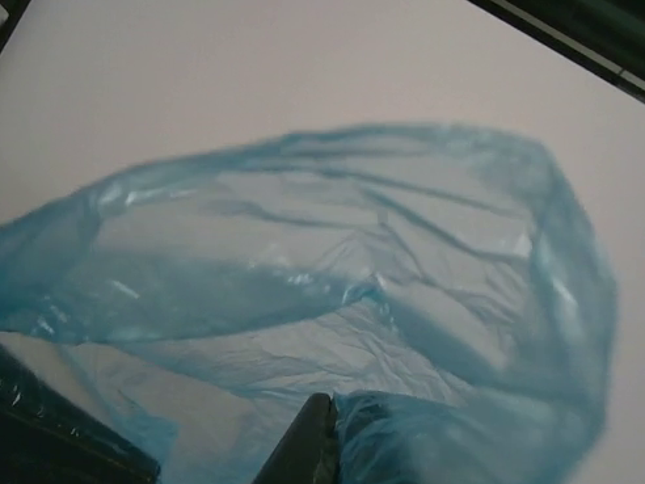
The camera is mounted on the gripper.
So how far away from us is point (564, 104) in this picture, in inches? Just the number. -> 23.5
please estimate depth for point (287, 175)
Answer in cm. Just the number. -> 66.2
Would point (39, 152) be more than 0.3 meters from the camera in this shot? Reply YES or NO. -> YES.
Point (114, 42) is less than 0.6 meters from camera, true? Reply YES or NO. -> NO.
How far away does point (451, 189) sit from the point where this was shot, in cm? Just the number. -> 61.0
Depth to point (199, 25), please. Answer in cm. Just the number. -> 71.2
